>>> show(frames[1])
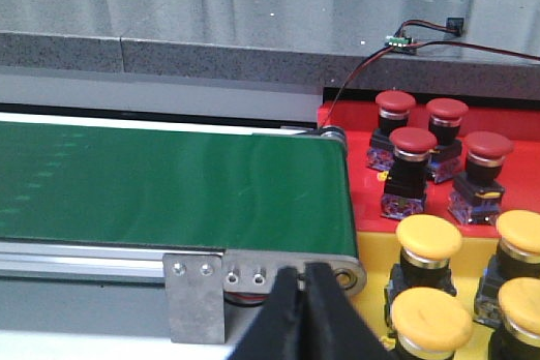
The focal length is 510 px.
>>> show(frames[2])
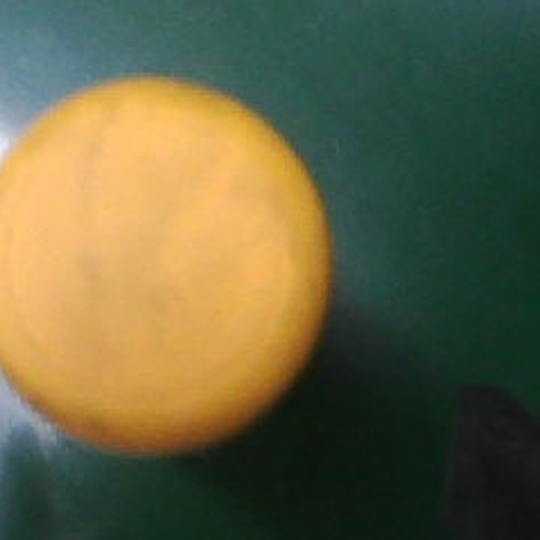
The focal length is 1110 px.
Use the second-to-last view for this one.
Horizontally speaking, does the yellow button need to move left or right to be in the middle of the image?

left

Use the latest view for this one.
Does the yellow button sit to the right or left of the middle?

left

